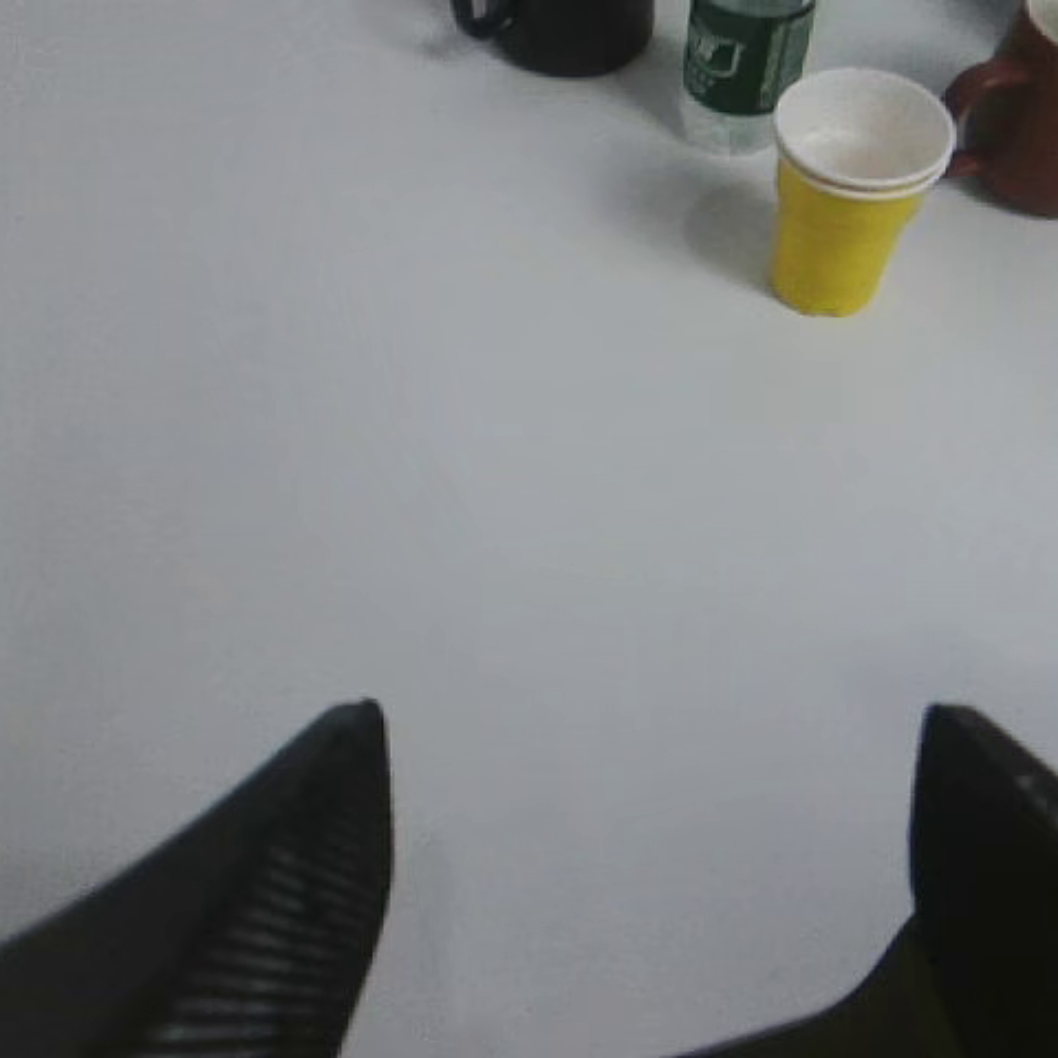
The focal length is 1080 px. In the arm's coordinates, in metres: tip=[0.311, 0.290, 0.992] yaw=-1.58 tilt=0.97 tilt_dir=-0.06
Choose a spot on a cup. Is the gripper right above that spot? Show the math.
Cup: at (867, 137)
Where the gripper would land: below the image
Error right in the image: about 0.111 m
Error up in the image: about 0.351 m
Image right, in the arm's axes = (cos(yaw), sin(yaw)) = (cos(-1.58), sin(-1.58)) = (-0.009, -1.000)
Image up, in the arm's axes = (-sin(yaw), cos(yaw)) = (1.000, -0.009)
Move = error right * image right + error up * image up = 0.111 * (-0.009, -1.000) + 0.351 * (1.000, -0.009) = (0.350, -0.114) m
Goal = tip + move = (0.311, 0.290) + (0.350, -0.114) = (0.661, 0.176) m
Distance to move = sqrt(0.350^2 + (-0.114)^2) = 0.368 m
Lined up (within 0.02 m)? 0.368 >= 0.02, so no
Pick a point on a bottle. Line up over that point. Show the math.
Bottle: at (748, 45)
Where the gripper would land: below the image
Error right in the image: about 0.062 m
Error up in the image: about 0.411 m
Image right, in the arm's axes = (cos(yaw), sin(yaw)) = (cos(-1.58), sin(-1.58)) = (-0.009, -1.000)
Image up, in the arm's axes = (-sin(yaw), cos(yaw)) = (1.000, -0.009)
Move = error right * image right + error up * image up = 0.062 * (-0.009, -1.000) + 0.411 * (1.000, -0.009) = (0.410, -0.066) m
Goal = tip + move = (0.311, 0.290) + (0.410, -0.066) = (0.721, 0.224) m
Distance to move = sqrt(0.410^2 + (-0.066)^2) = 0.415 m
Already lined up (within 0.02 m)? 0.415 >= 0.02, so no
